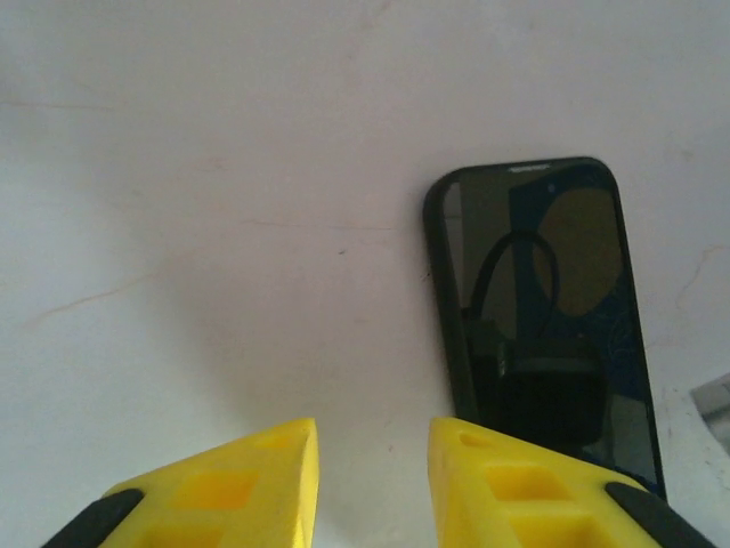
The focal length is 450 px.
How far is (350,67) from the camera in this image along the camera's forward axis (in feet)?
0.437

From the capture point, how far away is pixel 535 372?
0.144 meters

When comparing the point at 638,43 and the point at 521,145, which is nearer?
the point at 521,145

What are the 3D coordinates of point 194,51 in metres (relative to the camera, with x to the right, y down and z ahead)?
(-0.045, -0.058, 0.117)

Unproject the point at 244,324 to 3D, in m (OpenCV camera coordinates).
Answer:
(-0.032, 0.013, 0.117)

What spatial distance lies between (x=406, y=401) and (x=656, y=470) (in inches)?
4.23

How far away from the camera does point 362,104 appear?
134 mm

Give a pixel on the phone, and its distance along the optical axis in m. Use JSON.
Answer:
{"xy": [548, 308], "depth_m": 0.147}

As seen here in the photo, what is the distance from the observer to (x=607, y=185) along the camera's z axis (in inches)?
6.37

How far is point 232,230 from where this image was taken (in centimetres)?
11.7

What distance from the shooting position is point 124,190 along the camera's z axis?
108 mm

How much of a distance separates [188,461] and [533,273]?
0.379 ft

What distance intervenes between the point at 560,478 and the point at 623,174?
0.148 metres

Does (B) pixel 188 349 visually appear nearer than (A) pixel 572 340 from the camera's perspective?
Yes

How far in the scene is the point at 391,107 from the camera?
0.137 m

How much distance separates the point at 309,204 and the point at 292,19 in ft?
0.176

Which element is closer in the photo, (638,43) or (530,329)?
(530,329)

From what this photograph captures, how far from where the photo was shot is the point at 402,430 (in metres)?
0.131
